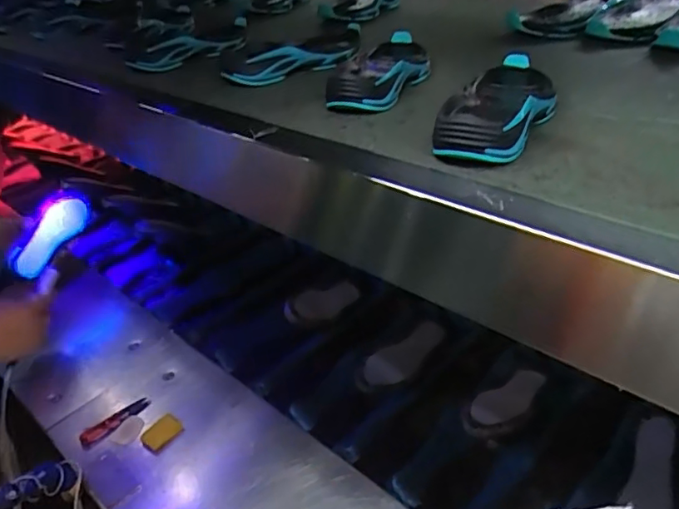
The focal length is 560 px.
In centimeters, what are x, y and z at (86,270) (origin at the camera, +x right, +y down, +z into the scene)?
(-49.4, 3.2, 108.8)

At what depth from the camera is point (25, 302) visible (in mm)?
936

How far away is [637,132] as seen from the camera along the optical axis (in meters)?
0.474

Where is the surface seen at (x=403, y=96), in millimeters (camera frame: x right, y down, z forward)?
(69, -173, 606)

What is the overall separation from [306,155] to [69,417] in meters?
0.593

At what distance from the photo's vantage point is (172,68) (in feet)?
2.697

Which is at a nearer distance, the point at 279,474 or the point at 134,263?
the point at 279,474

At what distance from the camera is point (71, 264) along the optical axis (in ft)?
3.601

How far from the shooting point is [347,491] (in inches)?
27.04

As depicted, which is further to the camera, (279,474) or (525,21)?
(525,21)

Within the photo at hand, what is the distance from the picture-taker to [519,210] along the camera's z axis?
375mm

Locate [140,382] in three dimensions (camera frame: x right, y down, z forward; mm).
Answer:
(-316, 203, 881)

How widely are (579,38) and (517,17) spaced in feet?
0.299

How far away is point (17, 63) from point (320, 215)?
0.707 meters

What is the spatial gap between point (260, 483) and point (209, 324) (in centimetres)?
50.2

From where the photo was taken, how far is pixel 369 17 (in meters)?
1.001

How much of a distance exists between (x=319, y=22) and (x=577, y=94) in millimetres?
557

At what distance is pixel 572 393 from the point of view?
840 mm

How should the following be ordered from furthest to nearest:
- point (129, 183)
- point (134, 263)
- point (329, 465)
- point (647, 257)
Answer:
point (129, 183) > point (134, 263) > point (329, 465) > point (647, 257)

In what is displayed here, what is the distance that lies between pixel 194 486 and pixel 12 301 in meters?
0.482

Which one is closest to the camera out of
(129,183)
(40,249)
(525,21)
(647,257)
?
(647,257)

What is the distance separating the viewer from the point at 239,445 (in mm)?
768

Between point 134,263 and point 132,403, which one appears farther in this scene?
point 134,263
